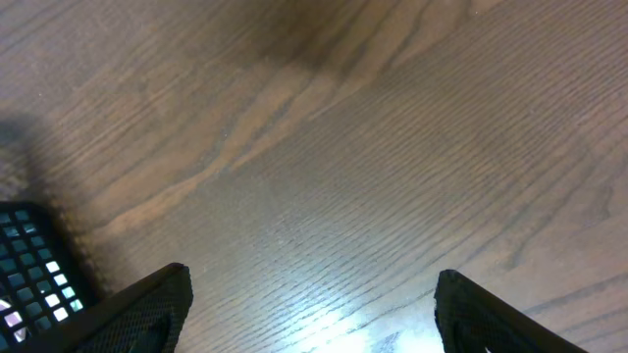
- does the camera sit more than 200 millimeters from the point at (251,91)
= yep
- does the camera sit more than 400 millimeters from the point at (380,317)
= nope
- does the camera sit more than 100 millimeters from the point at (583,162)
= yep
